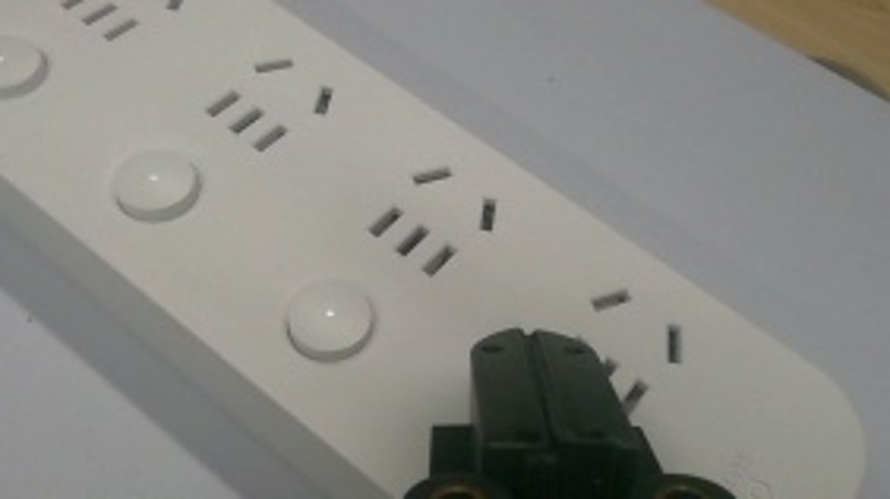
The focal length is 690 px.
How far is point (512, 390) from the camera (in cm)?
8.3
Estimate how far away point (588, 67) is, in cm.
19.7
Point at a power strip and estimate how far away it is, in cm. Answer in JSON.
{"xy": [304, 232], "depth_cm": 12.2}
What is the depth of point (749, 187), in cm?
18.5
